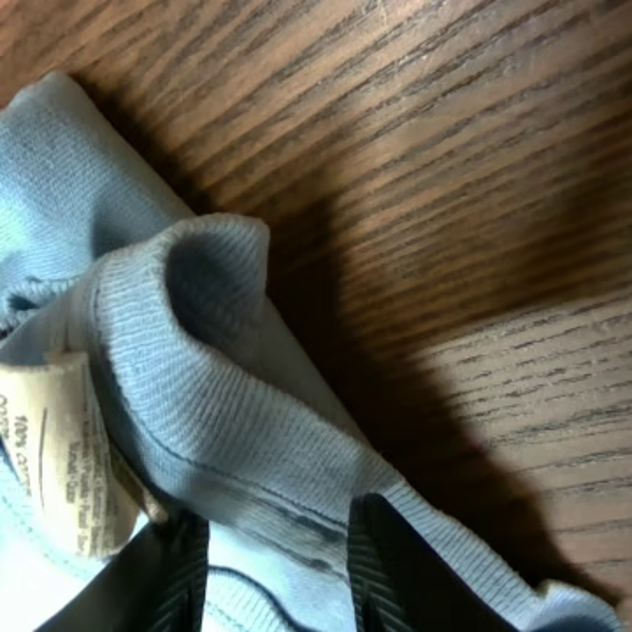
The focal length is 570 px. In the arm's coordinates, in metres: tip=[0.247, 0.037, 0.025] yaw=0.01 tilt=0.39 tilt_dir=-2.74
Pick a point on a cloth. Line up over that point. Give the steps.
Cloth: at (127, 280)
Where the gripper would land: (289, 490)
Gap right in the picture ≈ -0.023 m
Gap up in the picture ≈ 0.041 m
Picture right, in the arm's axes = (cos(yaw), sin(yaw)) = (cos(0.01), sin(0.01)) = (1.000, 0.010)
Picture up, in the arm's axes = (-sin(yaw), cos(yaw)) = (-0.010, 1.000)
Move = gap right × picture right + gap up × picture up = -0.023 × (1.000, 0.010) + 0.041 × (-0.010, 1.000) = (-0.023, 0.041) m
Target = tip + move = (0.247, 0.037) + (-0.023, 0.041) = (0.224, 0.078) m
Length of the move = √((-0.023)² + 0.041²) = 0.047 m
Lined up before the move (within 0.02 m)? 0.047 ≥ 0.02, so no
